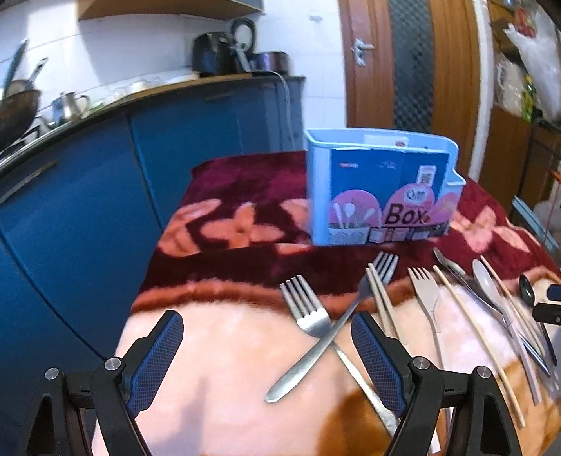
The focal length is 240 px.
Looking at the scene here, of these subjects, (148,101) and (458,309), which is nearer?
(458,309)

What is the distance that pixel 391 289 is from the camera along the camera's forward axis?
196mm

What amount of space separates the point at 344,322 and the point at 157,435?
0.165 metres

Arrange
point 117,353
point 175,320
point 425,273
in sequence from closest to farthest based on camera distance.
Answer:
point 175,320, point 117,353, point 425,273

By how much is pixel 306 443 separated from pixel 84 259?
0.560m

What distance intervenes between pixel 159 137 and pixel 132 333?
0.550 m

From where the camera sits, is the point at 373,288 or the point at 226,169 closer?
the point at 373,288

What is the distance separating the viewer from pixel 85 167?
1.255ft

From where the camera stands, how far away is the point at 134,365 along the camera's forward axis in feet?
0.201

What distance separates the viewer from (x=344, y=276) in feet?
0.706

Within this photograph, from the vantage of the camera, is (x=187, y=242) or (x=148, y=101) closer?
(x=187, y=242)

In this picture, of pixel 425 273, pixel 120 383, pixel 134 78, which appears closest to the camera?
pixel 120 383

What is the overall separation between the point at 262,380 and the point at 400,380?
0.112 m

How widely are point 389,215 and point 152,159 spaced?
58.2 cm

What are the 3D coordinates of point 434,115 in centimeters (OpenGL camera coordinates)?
(93.7, 70.4, -114.1)

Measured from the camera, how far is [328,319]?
0.585 ft

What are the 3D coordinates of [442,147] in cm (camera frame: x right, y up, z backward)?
(20.9, 10.8, -25.1)

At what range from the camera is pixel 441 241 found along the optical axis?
246mm

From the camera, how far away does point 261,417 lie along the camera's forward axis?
0.119 meters

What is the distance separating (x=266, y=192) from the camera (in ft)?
1.201

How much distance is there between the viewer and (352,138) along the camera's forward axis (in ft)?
0.816

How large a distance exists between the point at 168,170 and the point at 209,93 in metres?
0.305

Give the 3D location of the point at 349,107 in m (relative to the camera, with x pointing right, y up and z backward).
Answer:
(0.431, 0.758, -1.336)
